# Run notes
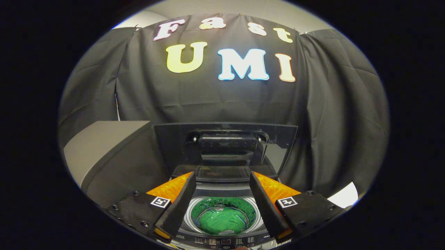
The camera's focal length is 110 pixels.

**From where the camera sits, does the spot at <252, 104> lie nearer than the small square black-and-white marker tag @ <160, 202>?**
no

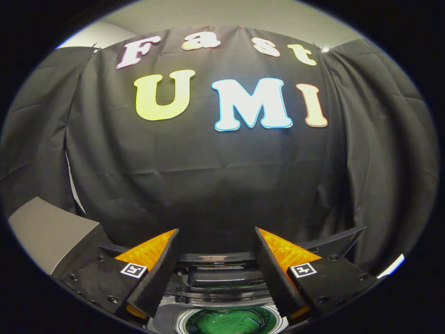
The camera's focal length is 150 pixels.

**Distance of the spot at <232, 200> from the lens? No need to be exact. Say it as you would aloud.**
sixty-eight centimetres

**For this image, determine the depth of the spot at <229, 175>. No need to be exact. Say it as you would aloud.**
sixty-six centimetres

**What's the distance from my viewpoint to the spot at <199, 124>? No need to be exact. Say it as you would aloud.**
sixty-five centimetres

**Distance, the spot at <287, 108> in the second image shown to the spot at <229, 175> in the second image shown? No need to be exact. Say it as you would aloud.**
forty-six centimetres

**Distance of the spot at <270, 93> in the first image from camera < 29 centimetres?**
no

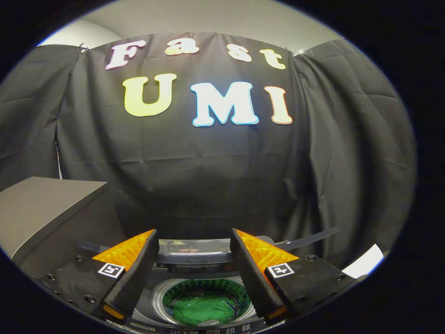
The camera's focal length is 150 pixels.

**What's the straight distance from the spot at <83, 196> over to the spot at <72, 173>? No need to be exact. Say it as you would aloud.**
seventy-five centimetres

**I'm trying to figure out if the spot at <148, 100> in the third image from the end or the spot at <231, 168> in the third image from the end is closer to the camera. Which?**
the spot at <231, 168> in the third image from the end

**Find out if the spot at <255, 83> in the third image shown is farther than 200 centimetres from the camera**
no

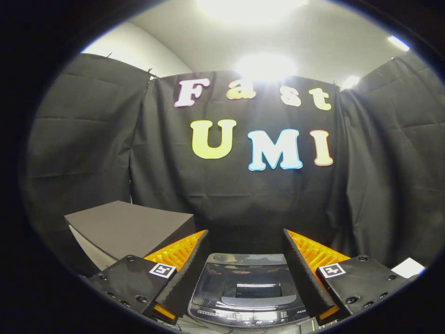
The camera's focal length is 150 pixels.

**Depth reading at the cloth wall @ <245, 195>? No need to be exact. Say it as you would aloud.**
ninety-three centimetres

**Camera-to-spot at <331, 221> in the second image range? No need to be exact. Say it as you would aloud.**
seventy-two centimetres

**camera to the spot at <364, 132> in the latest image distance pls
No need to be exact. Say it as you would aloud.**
sixty-nine centimetres

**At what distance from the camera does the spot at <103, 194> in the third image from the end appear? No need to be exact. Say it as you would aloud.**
sixty-three centimetres

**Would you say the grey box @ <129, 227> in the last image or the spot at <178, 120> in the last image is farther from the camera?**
the spot at <178, 120> in the last image

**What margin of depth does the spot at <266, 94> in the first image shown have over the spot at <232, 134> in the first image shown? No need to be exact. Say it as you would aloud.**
forty-seven centimetres

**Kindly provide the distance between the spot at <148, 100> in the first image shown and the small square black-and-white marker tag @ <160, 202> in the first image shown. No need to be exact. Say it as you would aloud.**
eighty-nine centimetres

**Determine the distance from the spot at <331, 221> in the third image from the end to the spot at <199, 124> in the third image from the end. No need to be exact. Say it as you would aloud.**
one hundred one centimetres

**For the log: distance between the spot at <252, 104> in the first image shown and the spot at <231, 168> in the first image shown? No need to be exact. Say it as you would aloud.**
fifty-eight centimetres

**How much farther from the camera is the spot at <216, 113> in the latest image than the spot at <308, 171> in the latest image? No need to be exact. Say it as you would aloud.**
eighteen centimetres

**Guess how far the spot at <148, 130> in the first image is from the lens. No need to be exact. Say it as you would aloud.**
twenty-seven centimetres

